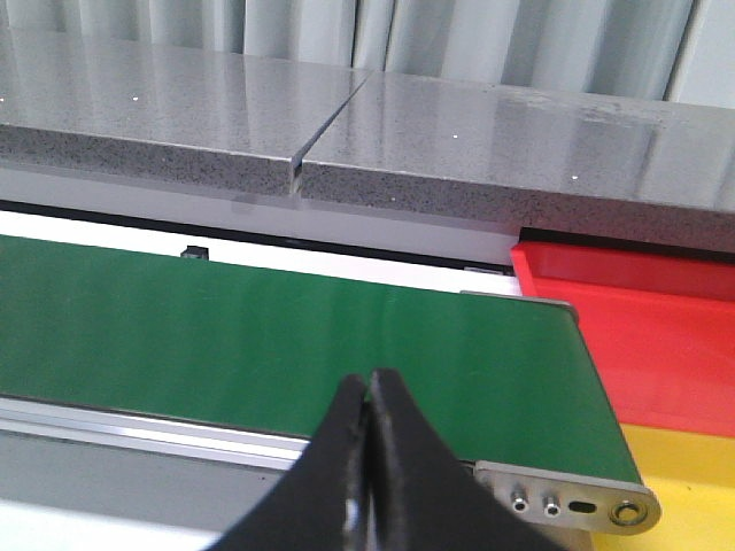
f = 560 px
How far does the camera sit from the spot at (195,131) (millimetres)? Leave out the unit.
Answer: 586
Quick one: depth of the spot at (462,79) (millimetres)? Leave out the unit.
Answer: 1145
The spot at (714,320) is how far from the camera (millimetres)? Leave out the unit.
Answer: 517
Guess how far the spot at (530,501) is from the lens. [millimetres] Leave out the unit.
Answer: 247
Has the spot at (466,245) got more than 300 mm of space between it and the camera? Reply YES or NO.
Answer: YES.
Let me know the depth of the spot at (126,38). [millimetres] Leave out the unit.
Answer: 1184
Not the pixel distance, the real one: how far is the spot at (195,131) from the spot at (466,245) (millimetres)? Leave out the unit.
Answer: 301
